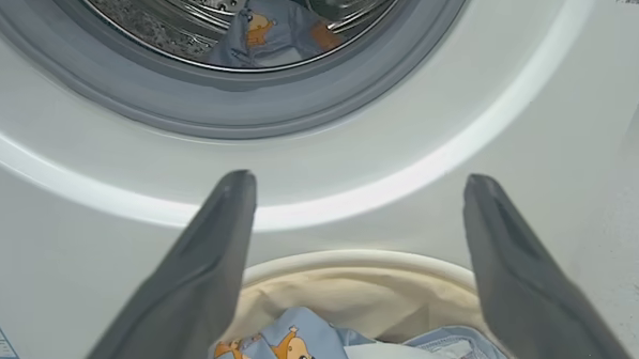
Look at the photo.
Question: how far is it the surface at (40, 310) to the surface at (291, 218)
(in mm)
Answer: 252 mm

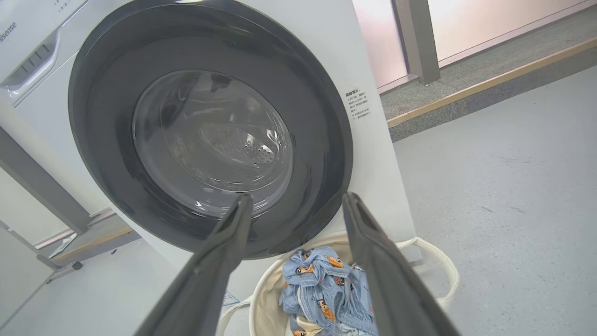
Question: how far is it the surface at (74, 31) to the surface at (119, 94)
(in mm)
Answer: 119 mm

